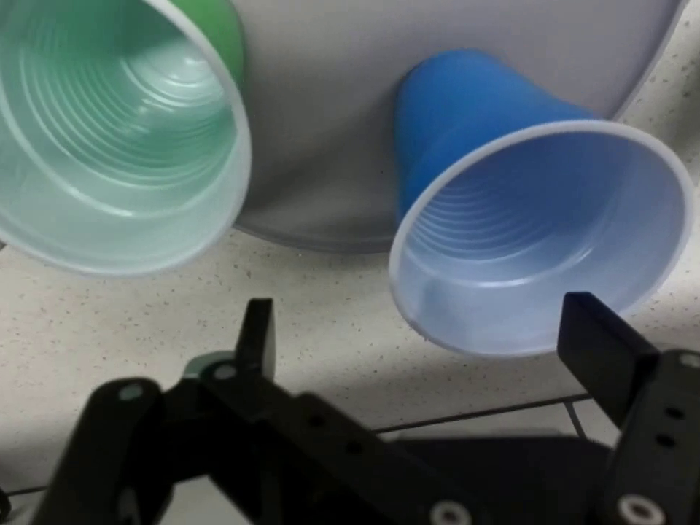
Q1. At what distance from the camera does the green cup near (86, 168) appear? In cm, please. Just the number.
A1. 17.6

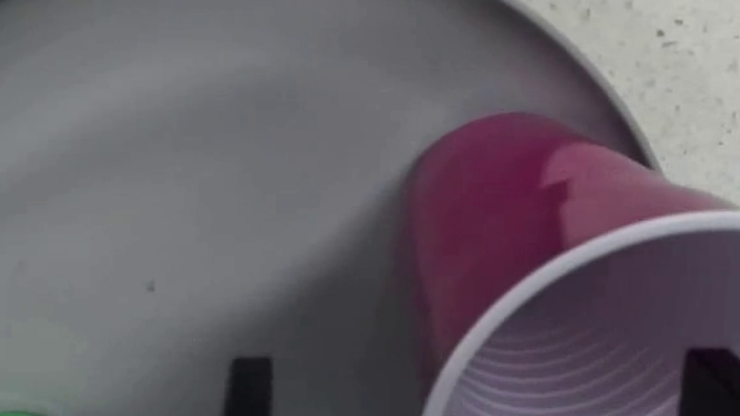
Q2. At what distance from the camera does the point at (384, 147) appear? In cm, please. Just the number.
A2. 26.6

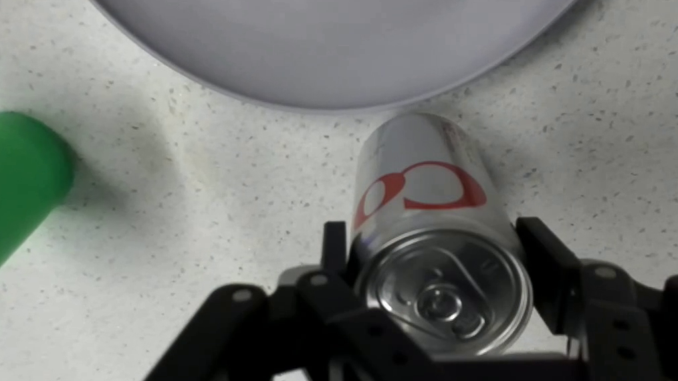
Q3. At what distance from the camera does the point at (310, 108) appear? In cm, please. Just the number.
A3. 22.5

